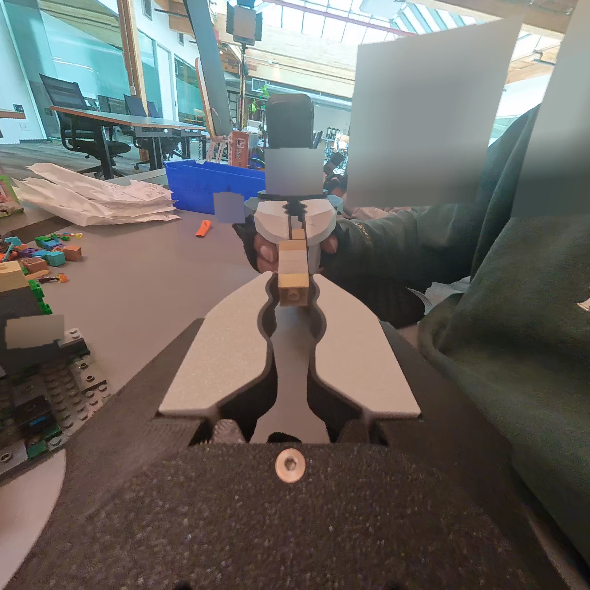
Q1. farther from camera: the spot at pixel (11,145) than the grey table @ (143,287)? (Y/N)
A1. Y

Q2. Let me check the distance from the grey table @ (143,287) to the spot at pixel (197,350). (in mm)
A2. Approximately 288 millimeters.

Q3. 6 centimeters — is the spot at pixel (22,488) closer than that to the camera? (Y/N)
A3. N

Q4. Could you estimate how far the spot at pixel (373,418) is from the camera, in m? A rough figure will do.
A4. About 0.06 meters.

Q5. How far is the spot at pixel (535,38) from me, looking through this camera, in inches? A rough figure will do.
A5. Depth: 158 inches.

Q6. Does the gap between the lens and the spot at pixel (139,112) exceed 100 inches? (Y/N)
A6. Y

